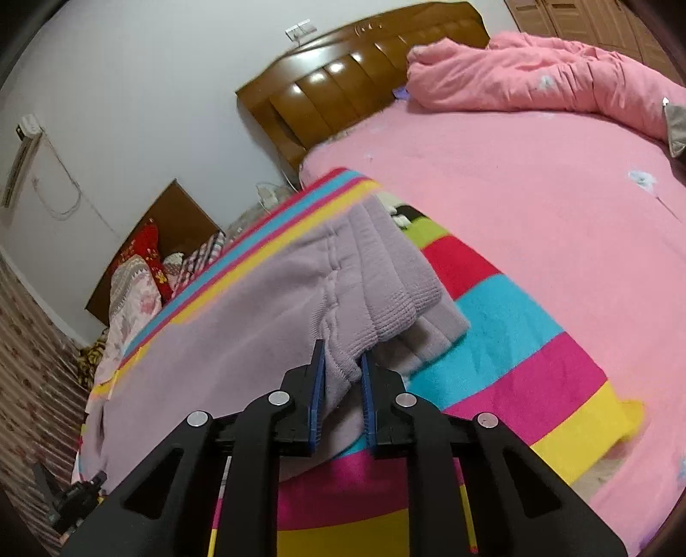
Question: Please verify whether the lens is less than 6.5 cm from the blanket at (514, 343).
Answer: No.

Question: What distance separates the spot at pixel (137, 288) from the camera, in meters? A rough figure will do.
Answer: 1.09 m.

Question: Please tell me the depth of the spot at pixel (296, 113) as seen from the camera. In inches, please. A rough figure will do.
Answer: 46 in.

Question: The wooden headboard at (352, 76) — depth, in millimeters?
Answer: 1112 mm.

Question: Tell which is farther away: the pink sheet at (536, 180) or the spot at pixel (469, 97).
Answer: The spot at pixel (469, 97).

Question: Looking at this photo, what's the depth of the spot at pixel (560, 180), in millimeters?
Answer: 274 mm.

